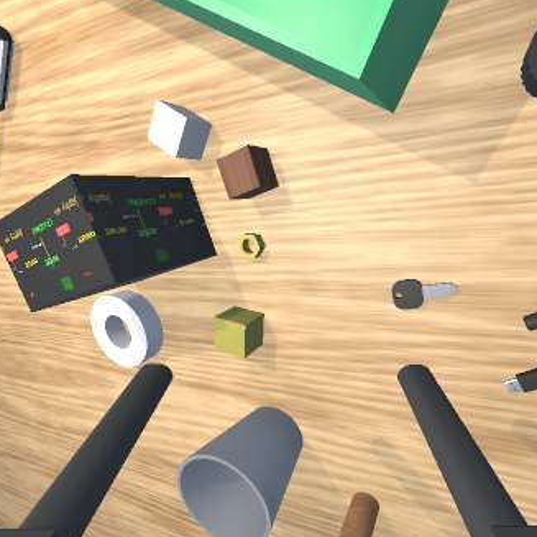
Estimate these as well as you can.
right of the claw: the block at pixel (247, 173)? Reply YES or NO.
NO
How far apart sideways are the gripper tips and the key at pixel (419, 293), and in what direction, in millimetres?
right by 78 mm
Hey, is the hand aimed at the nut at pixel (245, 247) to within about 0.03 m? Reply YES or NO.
NO
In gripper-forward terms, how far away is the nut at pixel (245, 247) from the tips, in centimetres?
12.6 cm
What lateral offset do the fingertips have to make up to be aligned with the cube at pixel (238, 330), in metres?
left by 0.037 m
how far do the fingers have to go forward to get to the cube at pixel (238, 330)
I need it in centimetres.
10.1 cm
